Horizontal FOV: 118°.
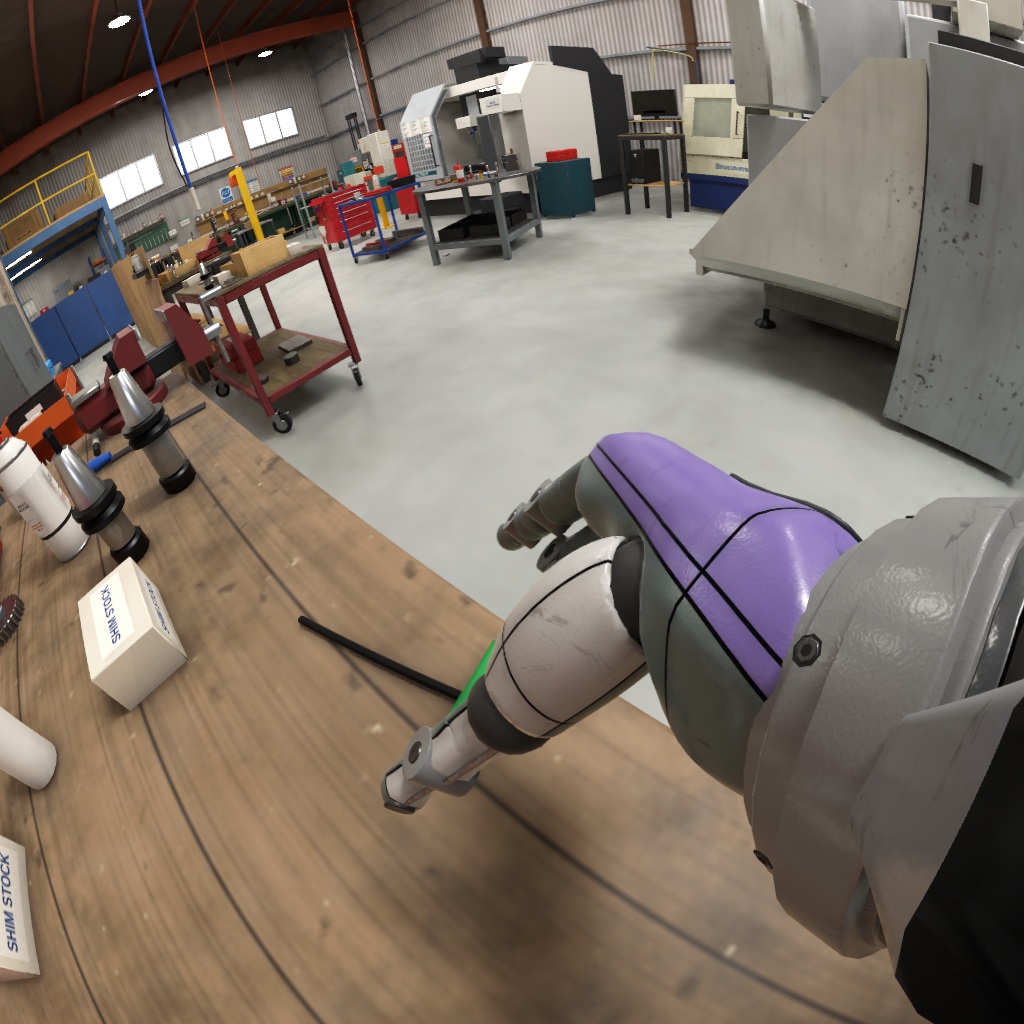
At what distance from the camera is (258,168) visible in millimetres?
11700

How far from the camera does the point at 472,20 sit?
7279 millimetres

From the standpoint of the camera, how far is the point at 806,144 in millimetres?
1281

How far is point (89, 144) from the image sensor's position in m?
7.416

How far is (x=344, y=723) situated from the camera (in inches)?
11.34

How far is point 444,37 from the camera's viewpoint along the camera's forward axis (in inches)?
314.07

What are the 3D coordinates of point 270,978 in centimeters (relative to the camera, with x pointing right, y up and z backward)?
(-13.4, -25.9, -16.5)

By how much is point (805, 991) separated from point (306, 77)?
19.498 meters

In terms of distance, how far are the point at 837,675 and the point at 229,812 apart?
34.6 centimetres

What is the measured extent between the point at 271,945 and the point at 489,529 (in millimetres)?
1519

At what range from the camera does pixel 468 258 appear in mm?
4493

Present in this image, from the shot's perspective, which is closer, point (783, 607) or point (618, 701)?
point (783, 607)

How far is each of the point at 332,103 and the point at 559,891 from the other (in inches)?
734.23

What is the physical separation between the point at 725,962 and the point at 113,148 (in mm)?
17337

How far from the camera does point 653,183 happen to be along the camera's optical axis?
16.140ft

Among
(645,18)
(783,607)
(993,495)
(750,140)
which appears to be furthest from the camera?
(645,18)

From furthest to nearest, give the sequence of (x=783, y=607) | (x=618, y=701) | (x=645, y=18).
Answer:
(x=645, y=18)
(x=618, y=701)
(x=783, y=607)

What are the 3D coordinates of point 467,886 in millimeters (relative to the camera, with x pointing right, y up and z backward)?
(-23, -195, -207)

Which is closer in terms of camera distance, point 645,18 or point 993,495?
point 993,495

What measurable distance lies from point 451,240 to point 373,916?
504.6 centimetres

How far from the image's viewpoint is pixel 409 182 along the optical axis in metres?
5.032

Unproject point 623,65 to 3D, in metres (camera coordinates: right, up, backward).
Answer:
(2.086, 8.352, -6.477)
